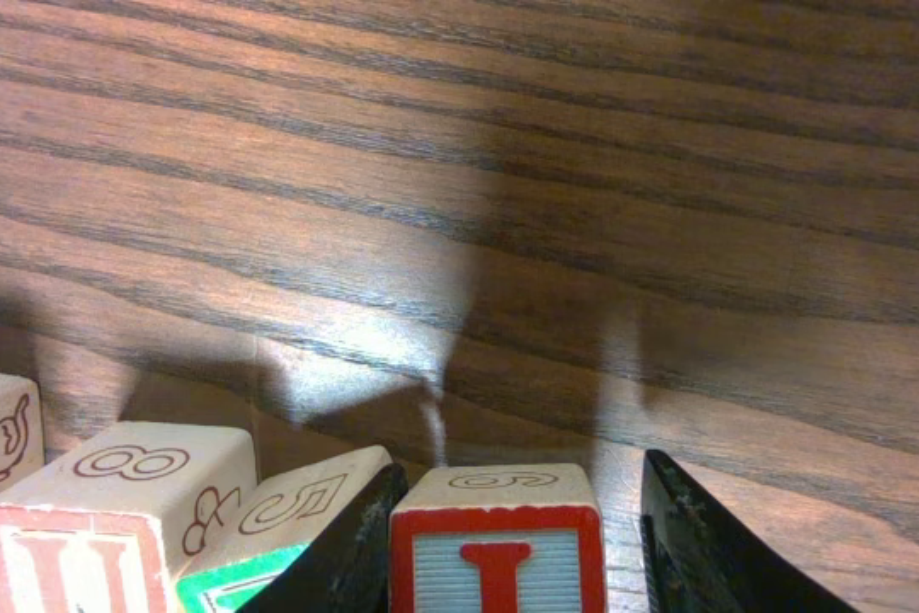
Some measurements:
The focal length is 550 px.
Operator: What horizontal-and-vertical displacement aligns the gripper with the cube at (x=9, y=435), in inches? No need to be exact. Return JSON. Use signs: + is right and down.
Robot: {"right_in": -4, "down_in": 0}
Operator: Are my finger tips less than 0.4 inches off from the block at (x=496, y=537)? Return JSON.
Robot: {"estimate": false}
